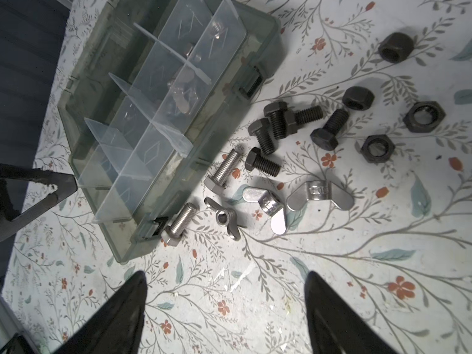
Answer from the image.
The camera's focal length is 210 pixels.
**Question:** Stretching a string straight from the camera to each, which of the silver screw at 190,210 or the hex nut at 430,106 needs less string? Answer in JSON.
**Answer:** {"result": "the hex nut"}

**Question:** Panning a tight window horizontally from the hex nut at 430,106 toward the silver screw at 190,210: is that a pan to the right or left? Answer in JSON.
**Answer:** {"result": "left"}

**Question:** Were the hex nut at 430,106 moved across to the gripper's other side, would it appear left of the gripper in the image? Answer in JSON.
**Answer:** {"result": "yes"}

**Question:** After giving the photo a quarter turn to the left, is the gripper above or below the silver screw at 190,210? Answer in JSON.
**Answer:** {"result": "above"}

